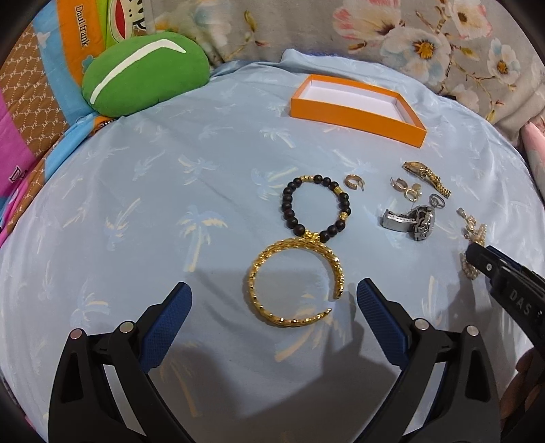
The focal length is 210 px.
- What distance separates the spot at (335, 183) from the camera? Tell me briefly.
- About 17.6 cm.
- How far is the spot at (364, 341) from where the picture was taken? Answer in a sentence.
- The spot at (364, 341) sits about 10.0 cm away.
- Find out if the spot at (252, 339) is farther than 5 cm from the camera
Yes or no?
- Yes
- Estimate the real-world distance between the spot at (395, 105) and the spot at (216, 324). Tell me briefly.
- Looks like 48.9 cm.
- How far into the scene is the spot at (418, 96), counting from the camera? Answer in a sentence.
- The spot at (418, 96) sits about 34.6 cm away.
